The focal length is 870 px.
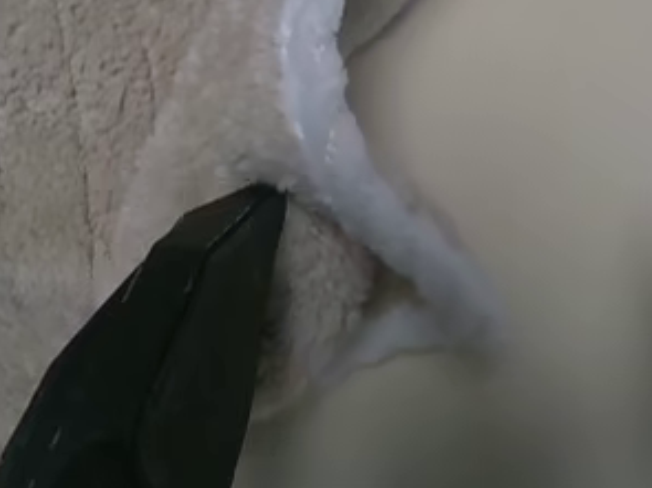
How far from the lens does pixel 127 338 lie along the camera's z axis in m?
0.091

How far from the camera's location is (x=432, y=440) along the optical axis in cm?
16.3

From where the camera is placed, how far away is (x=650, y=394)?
17.4cm

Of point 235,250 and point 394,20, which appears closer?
point 235,250

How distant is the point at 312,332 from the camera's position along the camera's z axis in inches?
5.65

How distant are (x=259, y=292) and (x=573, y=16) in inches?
3.84

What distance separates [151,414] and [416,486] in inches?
3.50

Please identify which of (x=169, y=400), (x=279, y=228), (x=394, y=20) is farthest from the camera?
(x=394, y=20)

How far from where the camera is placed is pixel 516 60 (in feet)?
0.560

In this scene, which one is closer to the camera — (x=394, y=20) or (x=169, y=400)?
(x=169, y=400)

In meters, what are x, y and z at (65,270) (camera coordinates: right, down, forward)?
(-0.042, 0.004, 0.150)

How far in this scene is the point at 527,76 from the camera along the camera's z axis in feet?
0.561

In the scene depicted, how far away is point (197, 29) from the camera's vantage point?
15.5 cm

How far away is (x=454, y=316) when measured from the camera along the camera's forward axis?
158 millimetres

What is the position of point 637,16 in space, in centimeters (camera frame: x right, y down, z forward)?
(6.7, -4.8, 17.8)

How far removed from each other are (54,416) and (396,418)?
0.089 m

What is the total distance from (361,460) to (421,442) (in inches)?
0.45

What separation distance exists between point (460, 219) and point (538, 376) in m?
0.034

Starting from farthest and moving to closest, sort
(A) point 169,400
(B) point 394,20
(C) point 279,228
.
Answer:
1. (B) point 394,20
2. (C) point 279,228
3. (A) point 169,400

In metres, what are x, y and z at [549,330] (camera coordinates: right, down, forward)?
(0.044, 0.017, 0.170)

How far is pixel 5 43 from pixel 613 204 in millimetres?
118

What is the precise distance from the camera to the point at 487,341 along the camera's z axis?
166 mm
